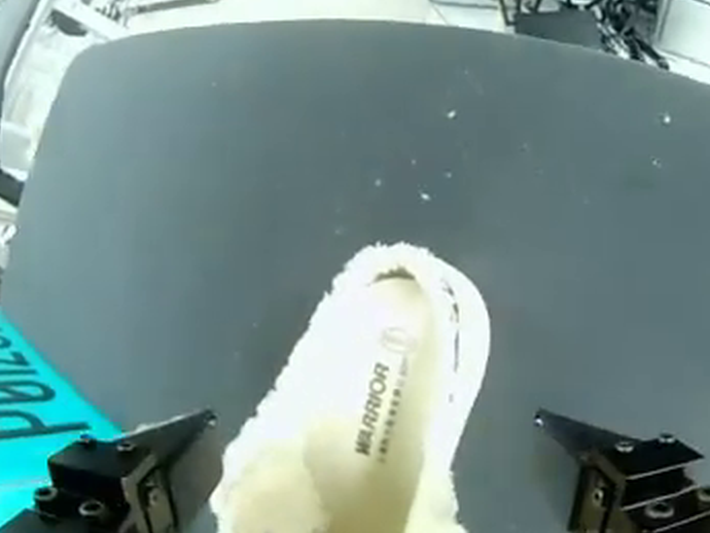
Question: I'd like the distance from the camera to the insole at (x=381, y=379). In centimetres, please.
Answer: 20.9 cm

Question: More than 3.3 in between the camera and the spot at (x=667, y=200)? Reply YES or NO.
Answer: YES

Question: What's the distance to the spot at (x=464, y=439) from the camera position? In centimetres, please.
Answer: 21.1 cm

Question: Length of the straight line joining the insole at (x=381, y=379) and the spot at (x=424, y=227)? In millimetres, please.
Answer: 84 mm

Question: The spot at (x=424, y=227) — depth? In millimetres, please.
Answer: 233 mm

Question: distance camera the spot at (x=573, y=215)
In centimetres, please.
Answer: 20.1 cm

